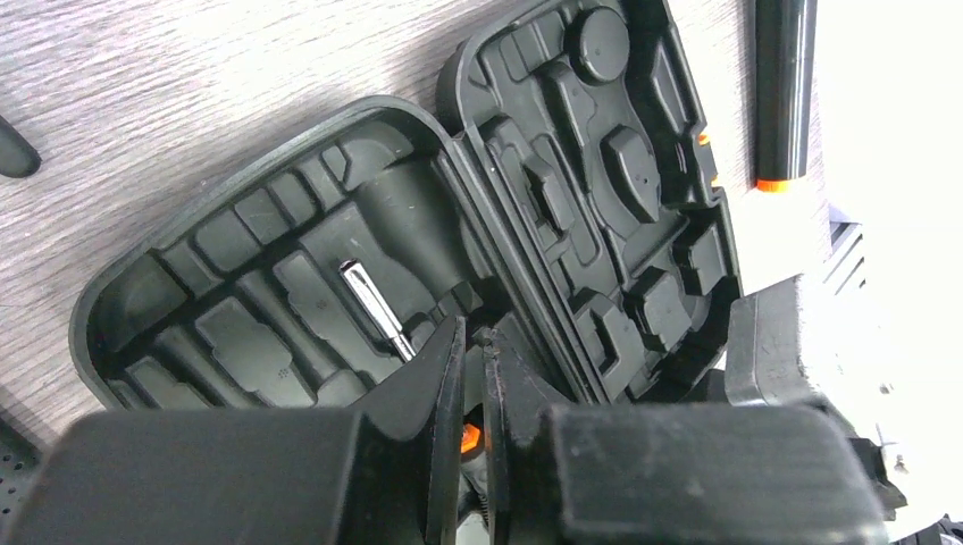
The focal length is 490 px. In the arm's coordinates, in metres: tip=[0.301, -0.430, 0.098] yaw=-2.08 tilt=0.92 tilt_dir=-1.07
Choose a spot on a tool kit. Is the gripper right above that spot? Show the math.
Tool kit: at (522, 215)
Where the gripper would land: (394, 305)
Offset right in the image ≈ 0.057 m
Offset up in the image ≈ 0.035 m
Image right, in the arm's axes = (cos(yaw), sin(yaw)) = (cos(-2.08), sin(-2.08)) = (-0.487, -0.873)
Image up, in the arm's axes = (-sin(yaw), cos(yaw)) = (0.873, -0.487)
Move = offset right * image right + offset up * image up = 0.057 * (-0.487, -0.873) + 0.035 * (0.873, -0.487) = (0.003, -0.067) m
Target = tip + move = (0.301, -0.430) + (0.003, -0.067) = (0.304, -0.497) m
Distance to move = sqrt(0.003^2 + (-0.067)^2) = 0.067 m
Lined up (within 0.02 m)? 0.067 >= 0.02, so no
